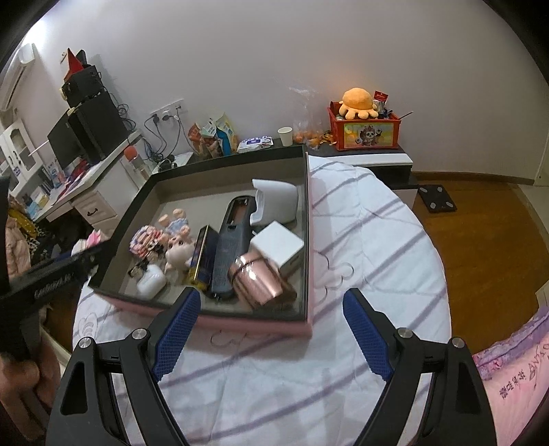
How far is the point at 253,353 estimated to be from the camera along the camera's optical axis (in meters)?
0.17

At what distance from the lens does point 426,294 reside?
0.16 metres

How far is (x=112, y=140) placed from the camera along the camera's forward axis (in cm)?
86.7

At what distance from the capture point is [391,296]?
0.575 feet

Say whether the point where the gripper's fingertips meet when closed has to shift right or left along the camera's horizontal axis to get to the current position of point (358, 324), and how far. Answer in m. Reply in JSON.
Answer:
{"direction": "right", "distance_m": 0.041}

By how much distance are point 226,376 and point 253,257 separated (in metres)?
0.12

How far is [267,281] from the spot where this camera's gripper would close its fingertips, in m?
0.04

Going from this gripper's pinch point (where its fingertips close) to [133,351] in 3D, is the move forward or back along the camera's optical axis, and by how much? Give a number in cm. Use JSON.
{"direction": "back", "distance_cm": 7.1}

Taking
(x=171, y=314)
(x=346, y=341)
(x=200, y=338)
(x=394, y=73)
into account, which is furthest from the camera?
(x=394, y=73)

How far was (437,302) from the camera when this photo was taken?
15.5 centimetres

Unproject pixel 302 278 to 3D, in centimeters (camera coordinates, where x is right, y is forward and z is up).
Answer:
(3.2, 21.2, -4.4)

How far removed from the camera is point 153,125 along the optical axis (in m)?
1.03

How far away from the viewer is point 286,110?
98.1 cm

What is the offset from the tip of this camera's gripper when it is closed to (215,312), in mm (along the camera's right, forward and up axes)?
(-43, 24, -24)

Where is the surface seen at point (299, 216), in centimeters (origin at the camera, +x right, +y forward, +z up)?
(3.6, 26.7, 2.3)

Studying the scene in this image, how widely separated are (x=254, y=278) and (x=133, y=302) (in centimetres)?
13.3

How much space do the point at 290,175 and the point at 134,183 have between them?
1.13m

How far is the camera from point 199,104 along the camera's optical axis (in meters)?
0.96

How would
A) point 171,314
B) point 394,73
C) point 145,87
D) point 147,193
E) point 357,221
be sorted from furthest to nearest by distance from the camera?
point 145,87
point 394,73
point 147,193
point 357,221
point 171,314

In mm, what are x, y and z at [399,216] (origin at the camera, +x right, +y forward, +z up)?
(163, 231, 24)

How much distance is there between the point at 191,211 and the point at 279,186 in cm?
16.5

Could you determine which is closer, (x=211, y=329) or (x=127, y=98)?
(x=211, y=329)

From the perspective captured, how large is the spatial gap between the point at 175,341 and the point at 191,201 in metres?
0.30

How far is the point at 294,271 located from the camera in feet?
0.71

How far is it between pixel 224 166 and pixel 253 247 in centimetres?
15.9

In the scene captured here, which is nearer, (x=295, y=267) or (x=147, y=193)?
(x=295, y=267)

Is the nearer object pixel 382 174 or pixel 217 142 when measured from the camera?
pixel 382 174
